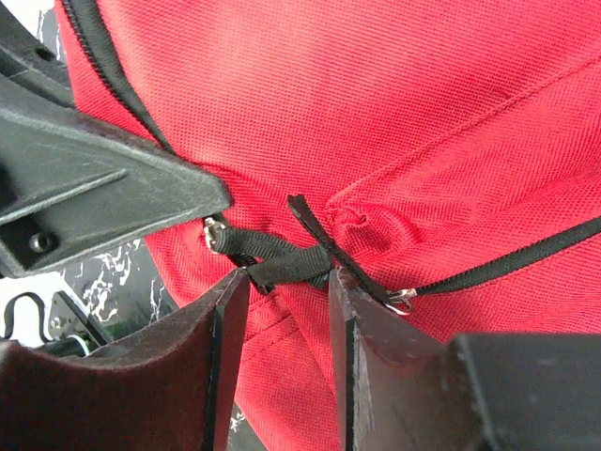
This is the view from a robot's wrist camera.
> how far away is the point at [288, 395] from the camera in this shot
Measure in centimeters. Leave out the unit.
16.9
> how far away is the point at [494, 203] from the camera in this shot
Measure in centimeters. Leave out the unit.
14.2
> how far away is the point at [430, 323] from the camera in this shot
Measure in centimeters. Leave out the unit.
15.0
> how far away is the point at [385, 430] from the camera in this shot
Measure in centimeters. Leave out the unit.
6.0
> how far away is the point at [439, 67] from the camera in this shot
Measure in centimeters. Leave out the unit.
12.8
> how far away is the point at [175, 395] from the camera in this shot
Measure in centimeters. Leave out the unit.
6.6
